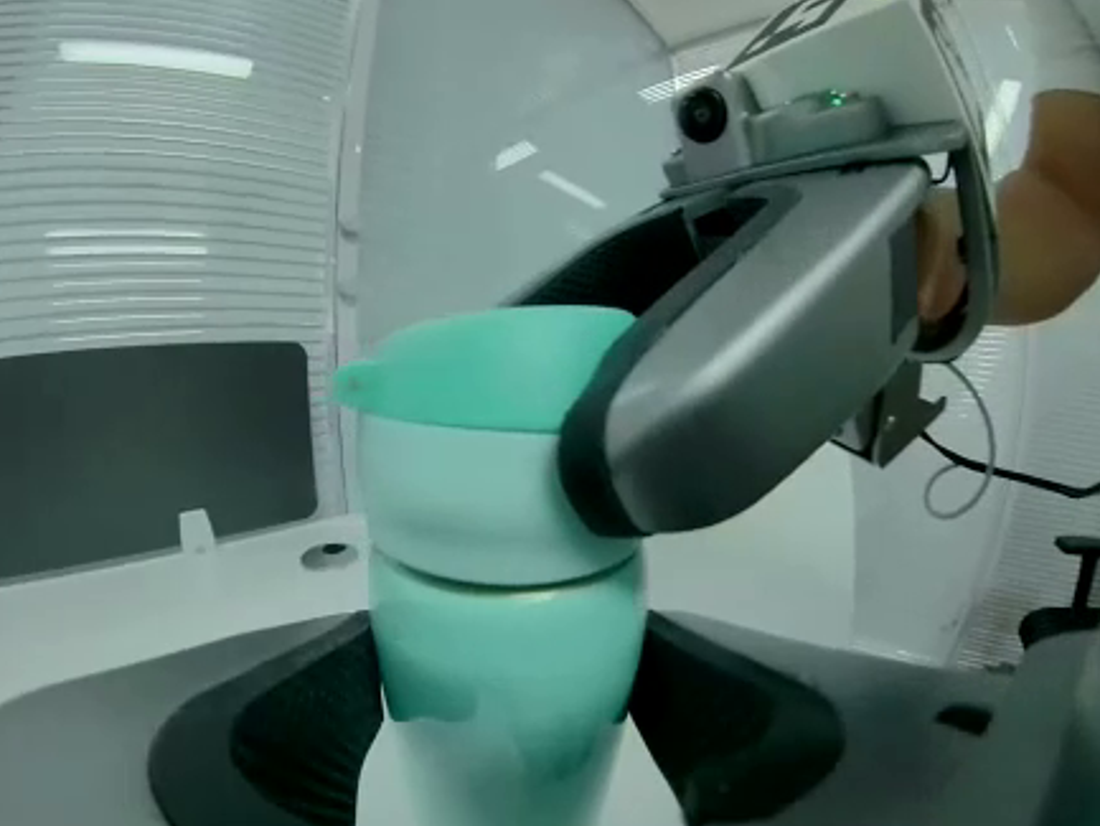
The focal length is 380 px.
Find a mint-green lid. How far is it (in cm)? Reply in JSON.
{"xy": [514, 367], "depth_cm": 5.0}
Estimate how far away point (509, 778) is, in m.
0.063
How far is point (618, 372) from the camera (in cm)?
4.7
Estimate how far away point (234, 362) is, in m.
0.400
